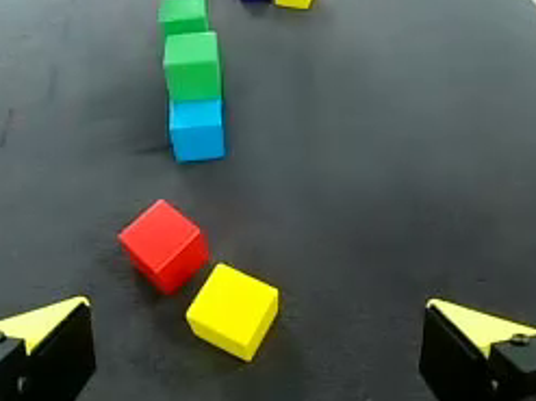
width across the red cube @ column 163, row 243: 0.041 meters.
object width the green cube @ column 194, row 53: 0.030 meters.
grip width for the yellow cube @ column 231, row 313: 0.035 meters.
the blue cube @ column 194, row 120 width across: 0.030 meters.
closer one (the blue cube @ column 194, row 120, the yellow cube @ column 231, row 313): The yellow cube.
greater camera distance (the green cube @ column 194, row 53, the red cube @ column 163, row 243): The green cube.
